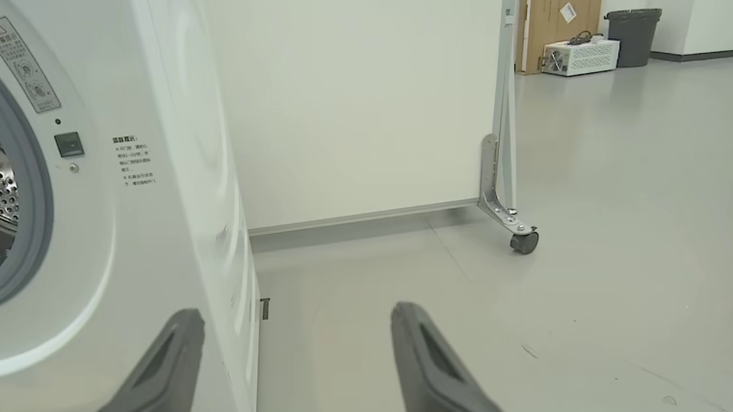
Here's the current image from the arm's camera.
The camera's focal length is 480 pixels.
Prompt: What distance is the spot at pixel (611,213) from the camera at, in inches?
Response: 48.4 in

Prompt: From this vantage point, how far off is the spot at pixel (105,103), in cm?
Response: 38.1 cm

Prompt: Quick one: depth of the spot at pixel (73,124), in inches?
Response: 15.7 in

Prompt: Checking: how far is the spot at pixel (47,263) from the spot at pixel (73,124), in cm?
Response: 15.4 cm

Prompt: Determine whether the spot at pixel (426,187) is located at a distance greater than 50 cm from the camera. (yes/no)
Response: yes

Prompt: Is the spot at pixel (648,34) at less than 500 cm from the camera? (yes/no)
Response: yes

